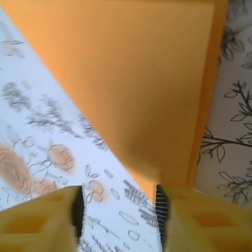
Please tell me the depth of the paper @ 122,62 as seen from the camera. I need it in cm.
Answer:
9.2 centimetres
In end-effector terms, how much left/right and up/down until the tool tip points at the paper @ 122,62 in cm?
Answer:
0.1 centimetres to the right, then 4.8 centimetres up
